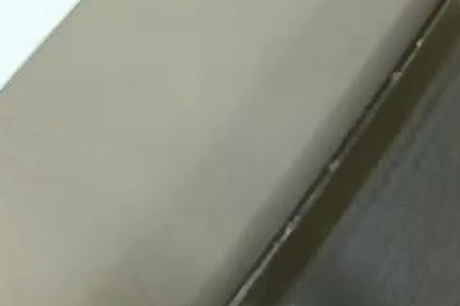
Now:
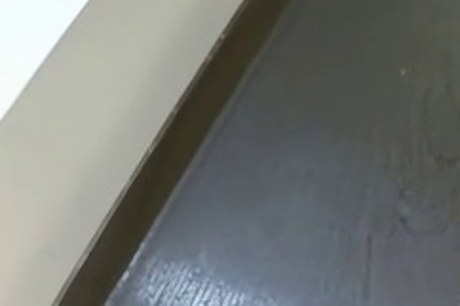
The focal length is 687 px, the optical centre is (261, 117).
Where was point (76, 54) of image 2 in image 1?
[135, 9]
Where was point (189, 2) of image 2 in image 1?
out of view
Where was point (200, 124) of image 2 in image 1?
[356, 183]
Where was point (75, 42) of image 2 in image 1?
out of view
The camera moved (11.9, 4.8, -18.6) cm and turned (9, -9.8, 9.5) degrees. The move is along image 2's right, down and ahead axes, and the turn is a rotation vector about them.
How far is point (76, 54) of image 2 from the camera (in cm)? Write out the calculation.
Match in image 1: (135, 9)
Lens distortion: too large to triangulate
Depth ~ 45.5 cm
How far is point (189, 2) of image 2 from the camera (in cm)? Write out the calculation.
Match in image 1: out of view, so can't triangulate
Depth ~ 46.2 cm
